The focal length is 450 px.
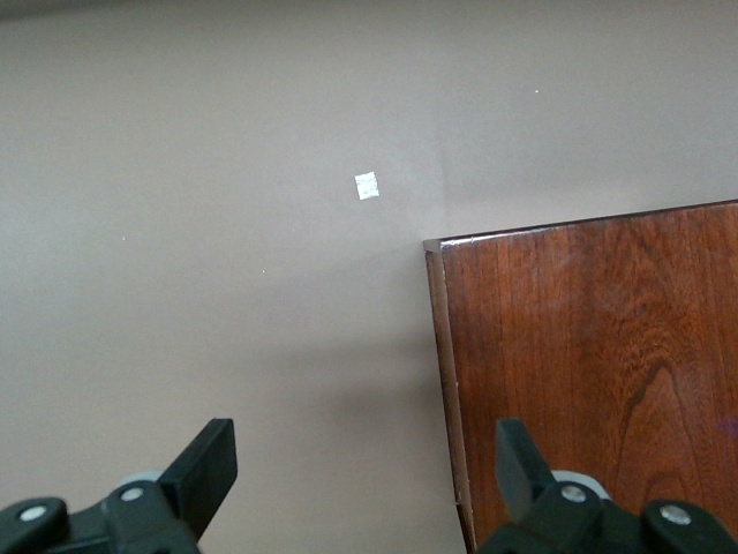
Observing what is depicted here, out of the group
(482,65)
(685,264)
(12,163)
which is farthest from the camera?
(12,163)

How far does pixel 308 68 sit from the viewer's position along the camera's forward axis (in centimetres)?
53.6

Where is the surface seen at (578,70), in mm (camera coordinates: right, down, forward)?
(243, -249, 524)

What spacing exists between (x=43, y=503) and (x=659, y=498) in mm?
404

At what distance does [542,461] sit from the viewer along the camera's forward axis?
0.121m

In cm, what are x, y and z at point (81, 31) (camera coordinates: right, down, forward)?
(-35.9, -30.8, 54.7)

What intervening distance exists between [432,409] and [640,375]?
0.887 feet

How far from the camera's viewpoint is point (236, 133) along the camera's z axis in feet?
1.791

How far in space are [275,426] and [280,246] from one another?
0.753 feet

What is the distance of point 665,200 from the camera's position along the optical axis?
1.739 feet

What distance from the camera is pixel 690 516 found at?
9.2cm

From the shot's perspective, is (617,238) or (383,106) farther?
(383,106)

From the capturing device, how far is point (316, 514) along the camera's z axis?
57.6 centimetres

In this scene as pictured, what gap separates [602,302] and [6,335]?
2.295ft

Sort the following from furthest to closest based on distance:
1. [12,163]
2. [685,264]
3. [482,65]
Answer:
[12,163] → [482,65] → [685,264]

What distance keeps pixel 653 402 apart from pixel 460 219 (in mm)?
284

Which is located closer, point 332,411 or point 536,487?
point 536,487

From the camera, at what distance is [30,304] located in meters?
0.575

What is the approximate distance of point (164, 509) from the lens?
10.0 centimetres

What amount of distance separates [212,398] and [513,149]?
1.596 feet

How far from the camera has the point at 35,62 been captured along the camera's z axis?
1.812 feet

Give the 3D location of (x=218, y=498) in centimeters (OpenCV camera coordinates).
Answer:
(-4.9, 6.9, 14.2)

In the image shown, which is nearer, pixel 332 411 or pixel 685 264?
pixel 685 264
